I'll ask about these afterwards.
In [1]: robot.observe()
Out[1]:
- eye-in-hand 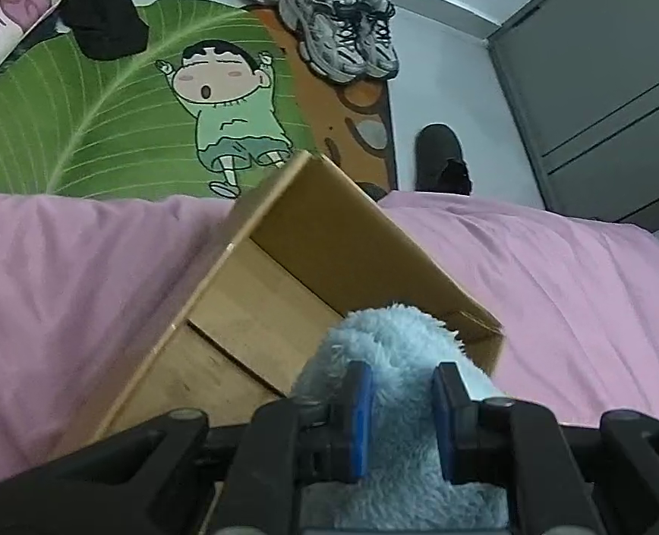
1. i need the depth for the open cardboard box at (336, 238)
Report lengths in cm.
30.5
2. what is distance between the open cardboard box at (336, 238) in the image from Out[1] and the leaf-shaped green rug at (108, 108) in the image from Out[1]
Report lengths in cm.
64.9
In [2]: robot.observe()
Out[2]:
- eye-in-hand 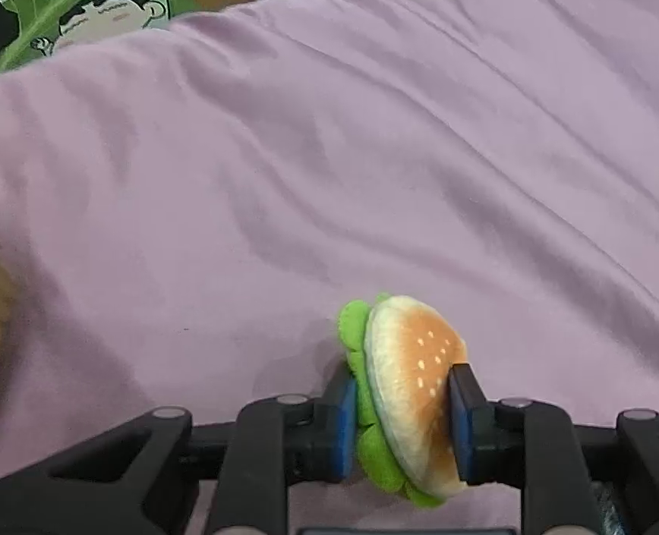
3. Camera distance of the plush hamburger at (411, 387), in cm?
13.3
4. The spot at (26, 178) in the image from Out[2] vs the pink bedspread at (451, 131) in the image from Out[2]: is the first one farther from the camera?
No
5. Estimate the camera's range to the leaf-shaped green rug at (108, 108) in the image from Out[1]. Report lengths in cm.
80.4
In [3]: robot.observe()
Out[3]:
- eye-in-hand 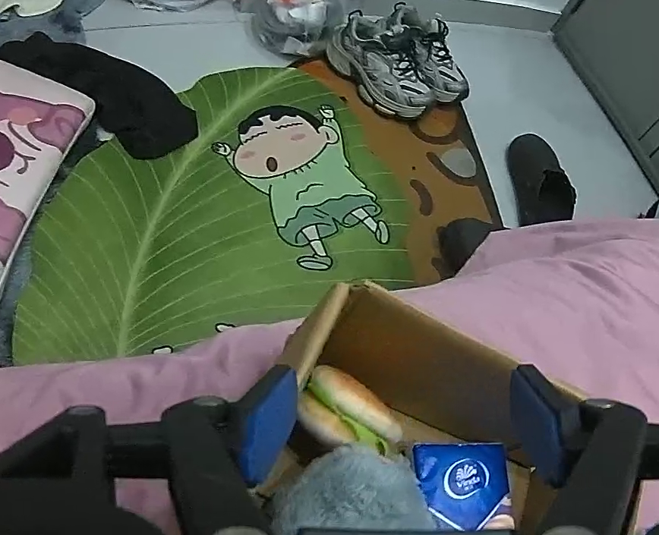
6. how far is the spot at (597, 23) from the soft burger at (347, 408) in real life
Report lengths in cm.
142.1
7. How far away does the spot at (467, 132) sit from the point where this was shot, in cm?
107.2
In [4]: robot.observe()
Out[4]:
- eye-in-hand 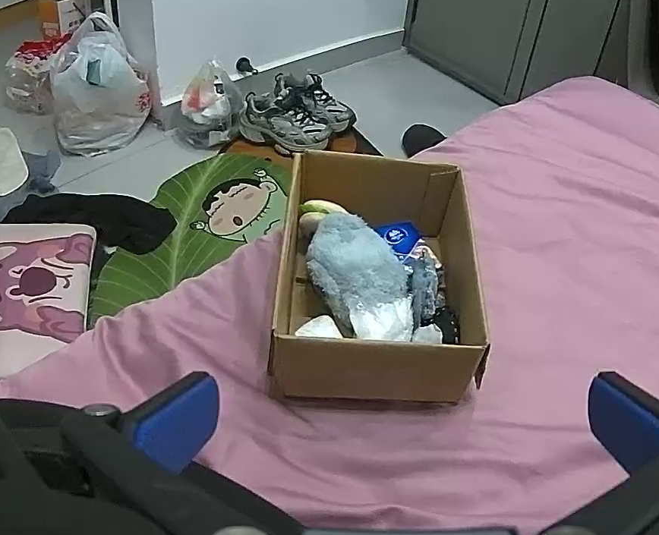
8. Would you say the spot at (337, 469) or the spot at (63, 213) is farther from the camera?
spot at (63, 213)
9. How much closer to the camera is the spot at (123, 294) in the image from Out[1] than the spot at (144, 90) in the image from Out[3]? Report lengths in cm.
57.9
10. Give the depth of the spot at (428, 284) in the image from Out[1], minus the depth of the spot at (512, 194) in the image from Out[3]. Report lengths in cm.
-72.7
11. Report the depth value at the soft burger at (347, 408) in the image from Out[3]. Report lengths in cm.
21.4
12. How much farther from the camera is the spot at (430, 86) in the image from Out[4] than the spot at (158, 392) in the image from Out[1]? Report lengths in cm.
136.8
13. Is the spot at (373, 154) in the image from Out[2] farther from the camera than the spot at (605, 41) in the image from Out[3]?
No
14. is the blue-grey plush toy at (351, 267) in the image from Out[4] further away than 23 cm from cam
Yes
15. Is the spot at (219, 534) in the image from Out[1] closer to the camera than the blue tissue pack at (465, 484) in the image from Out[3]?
Yes
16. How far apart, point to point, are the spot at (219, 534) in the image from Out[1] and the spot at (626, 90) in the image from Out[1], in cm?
141.9
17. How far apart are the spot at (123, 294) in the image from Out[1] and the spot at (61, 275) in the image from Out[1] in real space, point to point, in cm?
3.5
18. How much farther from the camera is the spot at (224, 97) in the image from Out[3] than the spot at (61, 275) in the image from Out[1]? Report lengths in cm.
68.1
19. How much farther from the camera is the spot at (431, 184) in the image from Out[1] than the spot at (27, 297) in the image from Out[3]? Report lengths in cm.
43.3
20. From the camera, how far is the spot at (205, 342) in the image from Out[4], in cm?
44.7
